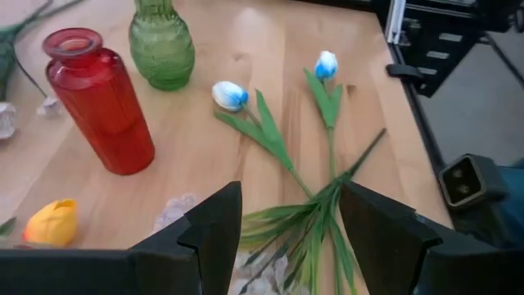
### If the green vase at (162, 48) tows the leaf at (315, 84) behind it, which way is the pair heading in the image, right or left?
left

### Rebuilding this photo as paper cutout layers, should the red vase at (86, 73) be placed in front of the leaf?
yes

### If the red vase at (86, 73) is towed to the right on screen, is it being pulled toward the leaf?
yes

### Pulling the red vase at (86, 73) to centre it in the picture: is the leading edge its left or right side?
right

### In a depth map coloured red for near and blue for far, would the red vase at (86, 73) be redder than the leaf?
yes

